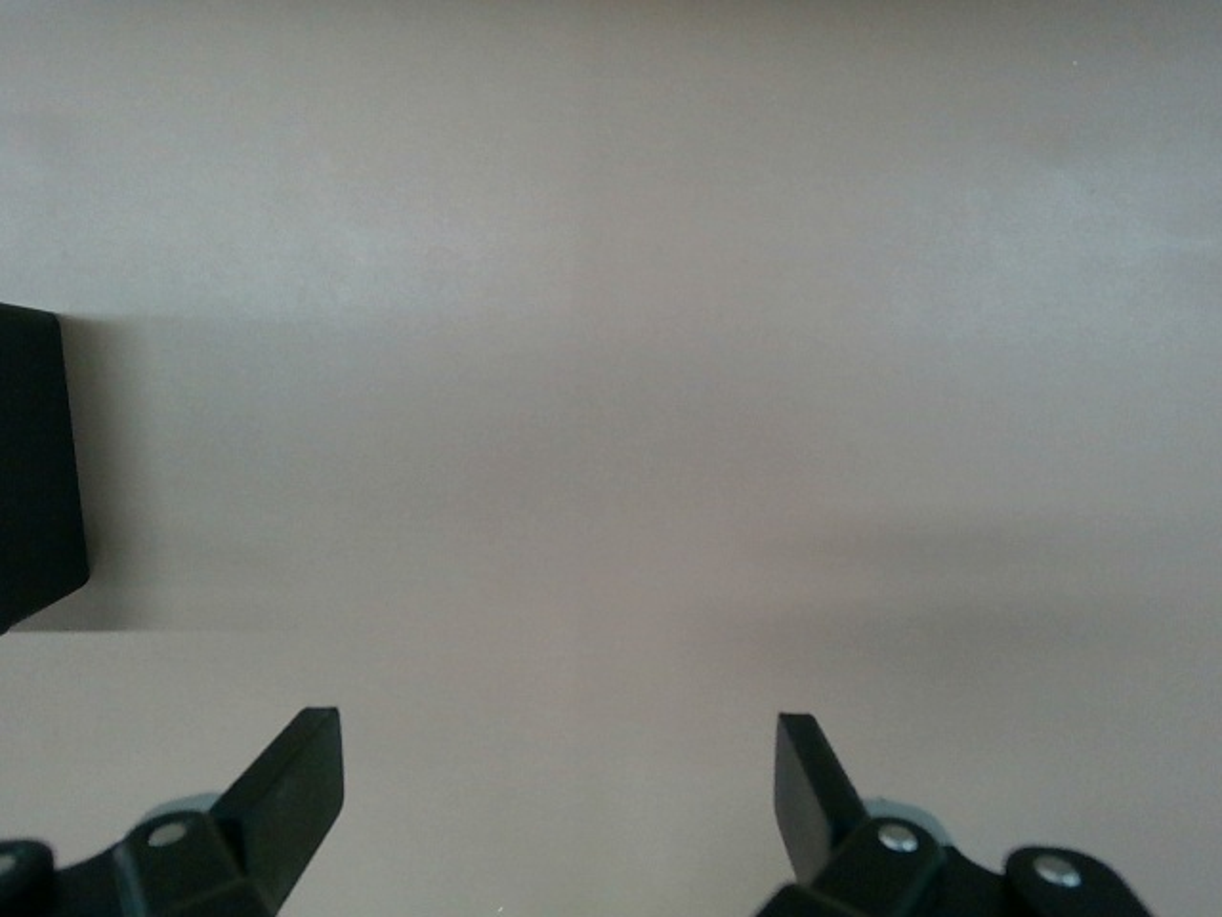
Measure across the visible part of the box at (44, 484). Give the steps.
Real size ≈ 22.2 cm
Endpoints: (44, 312), (44, 608)
Size in the image = 608 - 312 = 296 px
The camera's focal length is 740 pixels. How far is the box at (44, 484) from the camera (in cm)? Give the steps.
Depth = focal length * real size / size in the image = 740 * 22.2 / 296 = 55.5 cm
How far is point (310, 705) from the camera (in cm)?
61.6
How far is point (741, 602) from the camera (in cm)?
59.7
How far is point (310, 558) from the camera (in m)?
0.599
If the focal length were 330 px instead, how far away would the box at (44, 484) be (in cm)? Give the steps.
Depth = focal length * real size / size in the image = 330 * 22.2 / 296 = 24.8 cm
